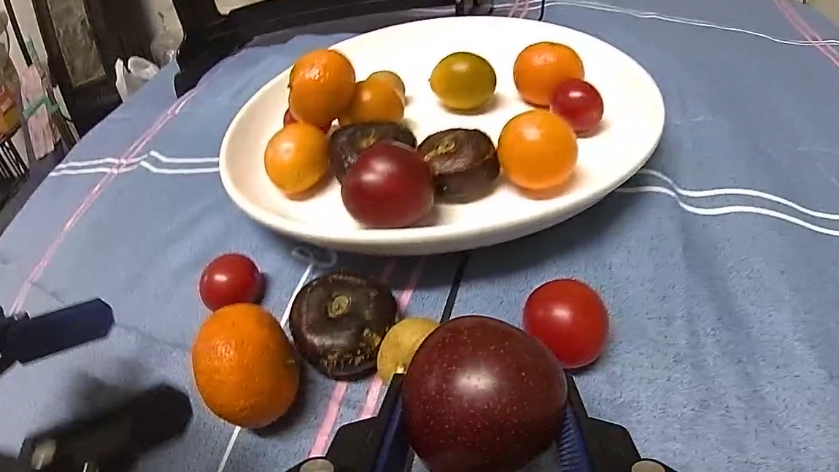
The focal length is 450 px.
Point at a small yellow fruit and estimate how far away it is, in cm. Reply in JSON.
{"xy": [406, 337], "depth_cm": 14.7}
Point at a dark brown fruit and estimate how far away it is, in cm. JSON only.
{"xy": [341, 317], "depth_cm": 15.9}
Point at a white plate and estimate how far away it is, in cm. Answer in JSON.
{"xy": [625, 133], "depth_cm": 22.8}
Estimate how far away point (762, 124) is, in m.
0.252
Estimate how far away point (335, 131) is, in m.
0.222
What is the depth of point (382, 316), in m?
0.162
